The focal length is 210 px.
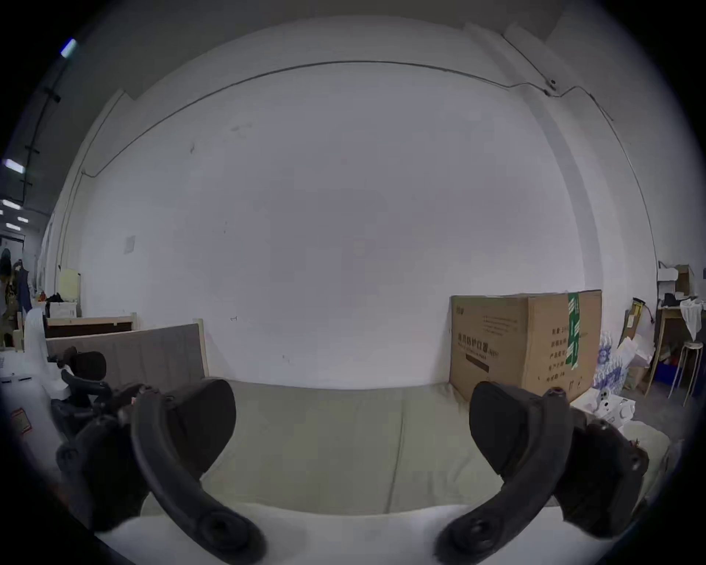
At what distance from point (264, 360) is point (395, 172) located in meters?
1.338

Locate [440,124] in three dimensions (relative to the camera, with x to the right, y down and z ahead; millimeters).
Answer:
(612, -1109, 1107)

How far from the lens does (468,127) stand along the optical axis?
109.4cm

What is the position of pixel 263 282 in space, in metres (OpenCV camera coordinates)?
(-0.510, -0.001, 1.113)

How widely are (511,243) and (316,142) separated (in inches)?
55.27

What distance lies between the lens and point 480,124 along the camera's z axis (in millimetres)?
1088

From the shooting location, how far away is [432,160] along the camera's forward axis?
109.8cm

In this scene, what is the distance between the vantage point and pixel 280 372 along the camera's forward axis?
107.8 centimetres

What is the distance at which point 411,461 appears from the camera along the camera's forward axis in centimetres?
45.9

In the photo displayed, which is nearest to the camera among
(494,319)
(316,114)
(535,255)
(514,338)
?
(514,338)

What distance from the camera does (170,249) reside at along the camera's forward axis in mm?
1171

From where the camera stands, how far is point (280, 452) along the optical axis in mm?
499

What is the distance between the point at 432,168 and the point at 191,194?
68.00 inches

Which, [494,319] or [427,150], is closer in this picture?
[494,319]

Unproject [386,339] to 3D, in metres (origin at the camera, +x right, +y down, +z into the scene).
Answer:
(0.175, 0.299, 1.065)

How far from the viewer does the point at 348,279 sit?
1.090m

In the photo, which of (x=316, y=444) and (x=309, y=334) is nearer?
(x=316, y=444)

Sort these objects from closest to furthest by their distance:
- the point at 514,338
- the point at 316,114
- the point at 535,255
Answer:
the point at 514,338 → the point at 535,255 → the point at 316,114

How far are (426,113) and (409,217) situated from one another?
88.2cm

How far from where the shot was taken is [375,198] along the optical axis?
43.55 inches

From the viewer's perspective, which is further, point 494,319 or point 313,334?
point 313,334

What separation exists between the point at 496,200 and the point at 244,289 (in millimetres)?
1649

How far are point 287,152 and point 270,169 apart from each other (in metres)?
0.159
